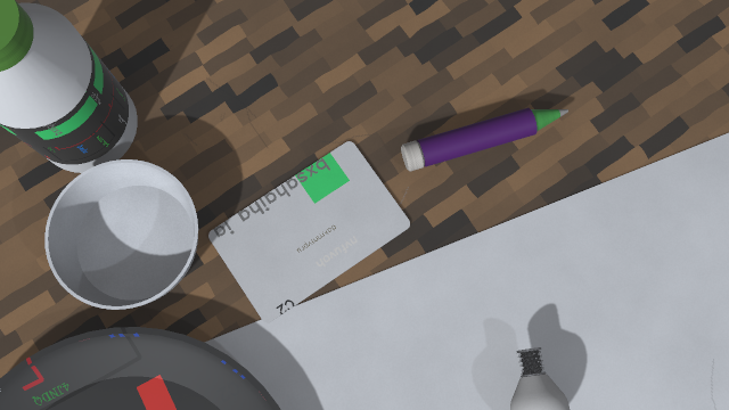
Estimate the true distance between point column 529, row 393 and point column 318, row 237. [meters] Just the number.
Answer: 0.12
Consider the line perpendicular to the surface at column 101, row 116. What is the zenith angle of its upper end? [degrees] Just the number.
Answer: 90
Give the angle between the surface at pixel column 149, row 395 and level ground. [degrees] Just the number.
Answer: 0
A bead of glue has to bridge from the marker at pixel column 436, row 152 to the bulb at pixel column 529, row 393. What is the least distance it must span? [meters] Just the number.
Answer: 0.10
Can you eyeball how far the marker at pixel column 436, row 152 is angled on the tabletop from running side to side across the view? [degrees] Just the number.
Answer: 17
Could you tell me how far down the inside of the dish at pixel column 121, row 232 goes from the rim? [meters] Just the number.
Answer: 0.02
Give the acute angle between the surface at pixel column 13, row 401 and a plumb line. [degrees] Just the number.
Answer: 62
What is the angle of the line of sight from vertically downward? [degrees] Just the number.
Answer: 13
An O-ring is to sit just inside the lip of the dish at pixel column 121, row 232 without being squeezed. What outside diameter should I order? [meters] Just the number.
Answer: 0.07
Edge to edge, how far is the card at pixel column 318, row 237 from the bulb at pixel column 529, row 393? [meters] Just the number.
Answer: 0.08
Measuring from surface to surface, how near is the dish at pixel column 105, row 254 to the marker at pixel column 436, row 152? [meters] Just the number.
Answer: 0.10
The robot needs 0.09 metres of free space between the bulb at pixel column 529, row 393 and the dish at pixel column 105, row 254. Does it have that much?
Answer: Yep
